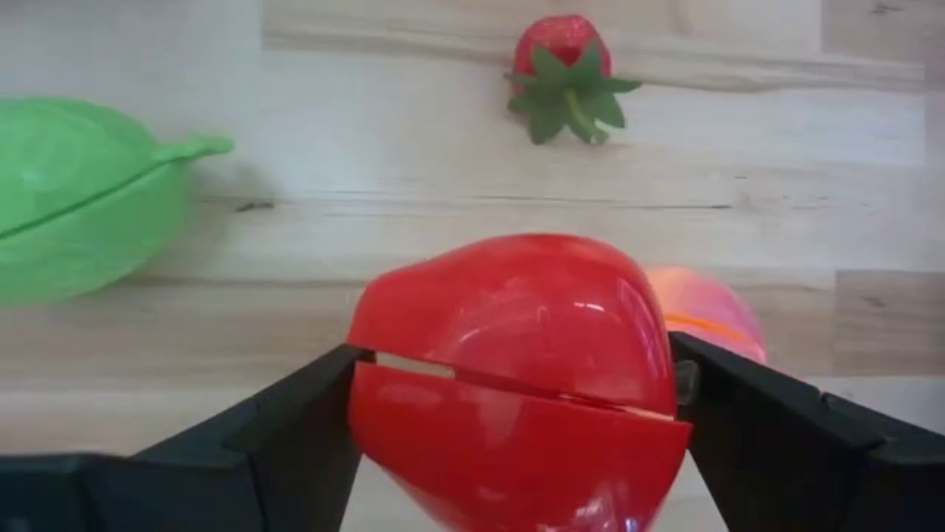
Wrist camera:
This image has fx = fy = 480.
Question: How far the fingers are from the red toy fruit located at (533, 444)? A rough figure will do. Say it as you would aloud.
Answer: Four centimetres.

